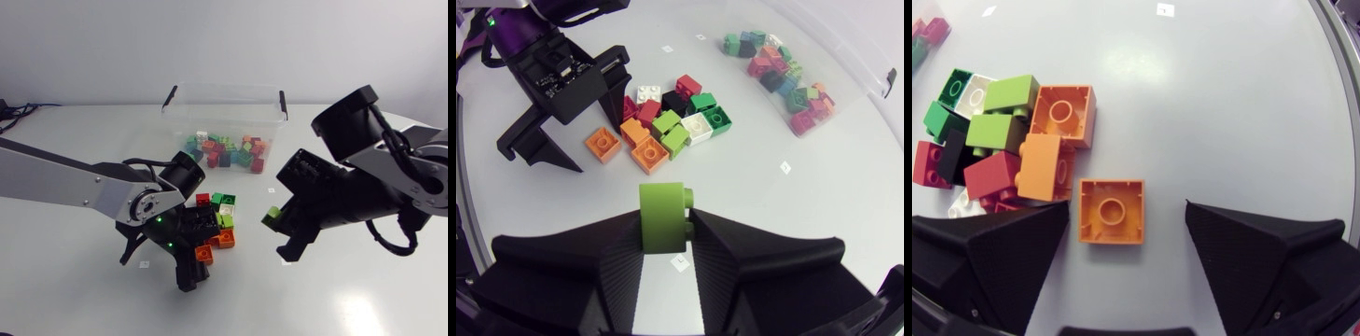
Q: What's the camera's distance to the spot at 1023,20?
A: Approx. 141 mm.
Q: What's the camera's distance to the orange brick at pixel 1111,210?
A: Approx. 111 mm.
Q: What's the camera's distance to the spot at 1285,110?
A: Approx. 133 mm.
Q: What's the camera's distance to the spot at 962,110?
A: Approx. 104 mm.
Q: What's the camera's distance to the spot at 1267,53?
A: Approx. 140 mm.
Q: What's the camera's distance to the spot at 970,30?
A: Approx. 141 mm.
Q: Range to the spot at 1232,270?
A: Approx. 66 mm.
